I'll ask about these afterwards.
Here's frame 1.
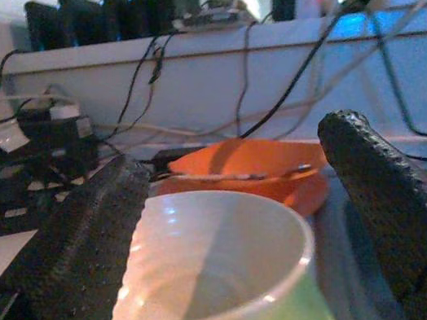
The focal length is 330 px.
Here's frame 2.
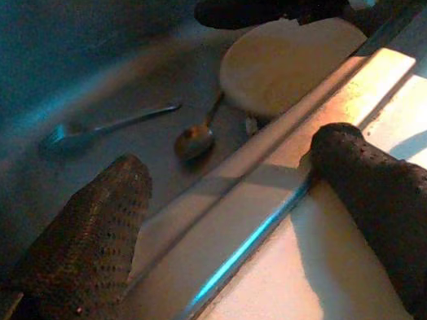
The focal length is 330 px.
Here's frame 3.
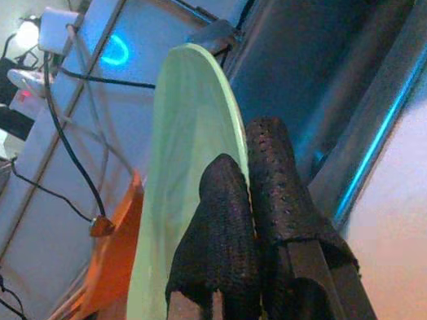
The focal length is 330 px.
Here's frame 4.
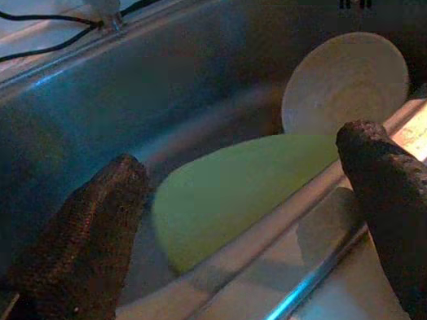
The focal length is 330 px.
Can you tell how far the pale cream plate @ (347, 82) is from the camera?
Around 304mm.
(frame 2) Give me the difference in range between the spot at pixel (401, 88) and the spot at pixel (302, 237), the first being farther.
Roughly 32mm farther from the camera.
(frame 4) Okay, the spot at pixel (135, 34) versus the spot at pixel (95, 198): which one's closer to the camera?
The spot at pixel (95, 198) is nearer.
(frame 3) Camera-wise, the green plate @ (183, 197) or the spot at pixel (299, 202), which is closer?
The spot at pixel (299, 202), by the look of it.
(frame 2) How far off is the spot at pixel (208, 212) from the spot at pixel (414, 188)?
Around 54mm.
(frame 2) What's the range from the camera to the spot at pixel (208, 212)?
It's 98mm away.
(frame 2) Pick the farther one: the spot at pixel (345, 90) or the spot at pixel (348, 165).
The spot at pixel (345, 90), I'd say.
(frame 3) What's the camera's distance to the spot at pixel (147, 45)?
The camera is 559mm from the spot at pixel (147, 45).
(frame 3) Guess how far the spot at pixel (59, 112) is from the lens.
Somewhere near 553mm.
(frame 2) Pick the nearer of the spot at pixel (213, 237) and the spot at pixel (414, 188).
Going with the spot at pixel (414, 188).
